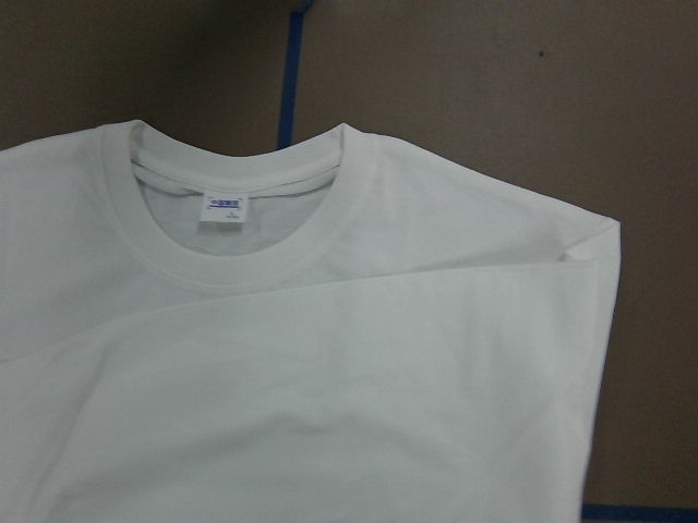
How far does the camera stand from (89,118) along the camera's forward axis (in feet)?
1.196

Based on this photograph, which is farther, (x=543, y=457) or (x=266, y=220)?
(x=266, y=220)

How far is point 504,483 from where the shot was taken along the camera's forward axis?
0.317 metres

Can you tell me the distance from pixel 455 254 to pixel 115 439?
25.5cm

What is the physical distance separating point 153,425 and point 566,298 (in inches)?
10.90

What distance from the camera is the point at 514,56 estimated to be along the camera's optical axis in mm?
378

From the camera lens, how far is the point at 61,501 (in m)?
0.315

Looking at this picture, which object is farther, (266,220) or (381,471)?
(266,220)

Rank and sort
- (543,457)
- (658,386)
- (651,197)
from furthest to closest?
(651,197) → (658,386) → (543,457)

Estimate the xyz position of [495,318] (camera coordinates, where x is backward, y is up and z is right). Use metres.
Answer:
(-0.331, -0.039, 0.095)

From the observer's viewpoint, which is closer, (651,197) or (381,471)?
(381,471)

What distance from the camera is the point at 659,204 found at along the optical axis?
361 millimetres

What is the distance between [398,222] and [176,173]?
6.32 inches

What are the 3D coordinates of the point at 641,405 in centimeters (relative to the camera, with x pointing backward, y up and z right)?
(-33.7, -9.8, 19.5)

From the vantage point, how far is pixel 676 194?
0.362 m

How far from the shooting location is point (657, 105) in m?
0.374

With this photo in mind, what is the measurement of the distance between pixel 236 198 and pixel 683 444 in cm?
34.4

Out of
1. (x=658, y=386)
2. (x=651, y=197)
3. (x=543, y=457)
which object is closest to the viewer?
(x=543, y=457)

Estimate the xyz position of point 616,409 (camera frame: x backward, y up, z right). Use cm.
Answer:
(-33.6, -10.0, 17.8)

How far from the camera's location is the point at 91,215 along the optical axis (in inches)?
13.77

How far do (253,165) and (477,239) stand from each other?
0.546 feet

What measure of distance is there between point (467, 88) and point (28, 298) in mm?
341

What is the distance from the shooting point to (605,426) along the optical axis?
334 millimetres
